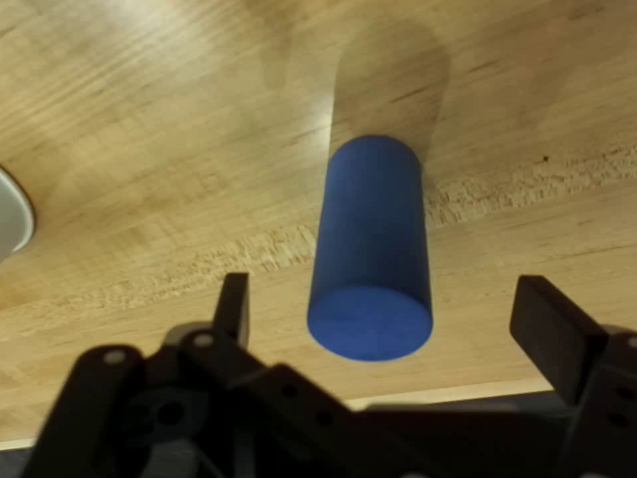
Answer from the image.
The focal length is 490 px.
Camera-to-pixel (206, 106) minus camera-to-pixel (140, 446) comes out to 7.8 cm.
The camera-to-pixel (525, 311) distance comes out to 15.7 cm.
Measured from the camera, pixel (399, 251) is 14.4 cm away.
